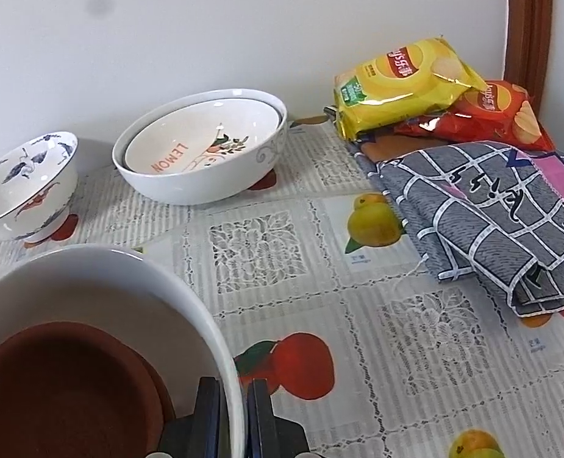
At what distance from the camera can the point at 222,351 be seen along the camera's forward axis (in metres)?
0.09

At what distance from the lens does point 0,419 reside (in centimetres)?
8.6

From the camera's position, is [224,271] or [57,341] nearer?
[57,341]

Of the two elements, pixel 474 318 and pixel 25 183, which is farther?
pixel 25 183

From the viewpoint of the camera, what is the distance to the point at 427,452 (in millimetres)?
199

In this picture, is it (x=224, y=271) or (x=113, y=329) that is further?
(x=224, y=271)

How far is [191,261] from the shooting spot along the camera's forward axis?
0.34m

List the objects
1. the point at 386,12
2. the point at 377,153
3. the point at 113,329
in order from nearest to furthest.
the point at 113,329 → the point at 377,153 → the point at 386,12

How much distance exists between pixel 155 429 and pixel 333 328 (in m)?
0.20

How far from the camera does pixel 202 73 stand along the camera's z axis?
0.46 metres

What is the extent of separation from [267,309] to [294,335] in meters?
0.03

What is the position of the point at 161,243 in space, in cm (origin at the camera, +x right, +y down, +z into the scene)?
(-11.7, 1.2, 35.5)

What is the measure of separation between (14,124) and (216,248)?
1.206ft

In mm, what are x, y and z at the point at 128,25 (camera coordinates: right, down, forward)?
(-180, -267, 398)

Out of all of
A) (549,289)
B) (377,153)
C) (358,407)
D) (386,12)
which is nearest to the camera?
(358,407)

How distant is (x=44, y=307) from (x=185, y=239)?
23.5 cm

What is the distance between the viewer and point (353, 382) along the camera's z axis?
9.46 inches

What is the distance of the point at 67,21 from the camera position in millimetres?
368

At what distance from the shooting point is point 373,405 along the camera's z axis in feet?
0.74

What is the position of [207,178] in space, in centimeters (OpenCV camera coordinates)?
(-6.7, -4.7, 33.8)

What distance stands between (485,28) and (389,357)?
1.796 feet

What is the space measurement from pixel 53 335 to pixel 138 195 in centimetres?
34.9

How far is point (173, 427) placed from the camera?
0.08m
